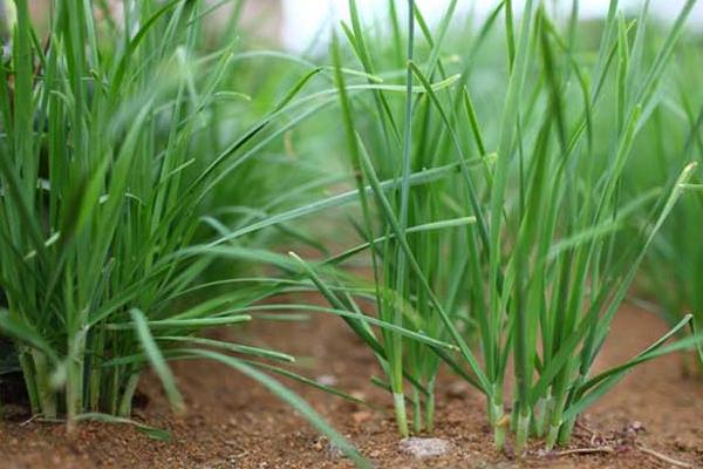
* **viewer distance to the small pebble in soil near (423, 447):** 0.621 meters
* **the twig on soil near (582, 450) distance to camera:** 0.604 meters
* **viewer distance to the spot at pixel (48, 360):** 0.600 meters
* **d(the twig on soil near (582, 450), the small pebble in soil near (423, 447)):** 0.072 meters
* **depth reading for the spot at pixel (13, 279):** 0.574 meters
